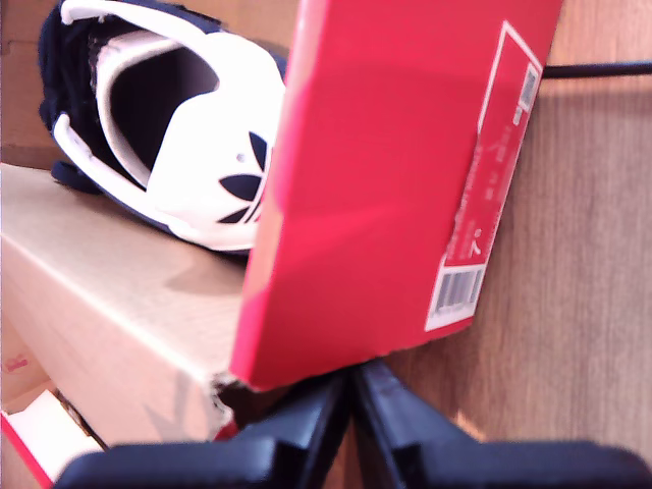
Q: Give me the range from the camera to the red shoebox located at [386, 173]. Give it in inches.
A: 3.7 inches
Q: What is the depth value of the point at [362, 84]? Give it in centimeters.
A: 8.2 centimeters
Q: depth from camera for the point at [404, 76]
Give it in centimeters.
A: 9.0 centimeters
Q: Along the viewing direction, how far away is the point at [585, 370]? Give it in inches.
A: 6.1 inches
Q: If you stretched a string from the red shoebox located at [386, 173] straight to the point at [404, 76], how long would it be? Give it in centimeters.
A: 1.9 centimeters
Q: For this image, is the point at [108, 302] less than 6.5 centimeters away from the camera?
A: No
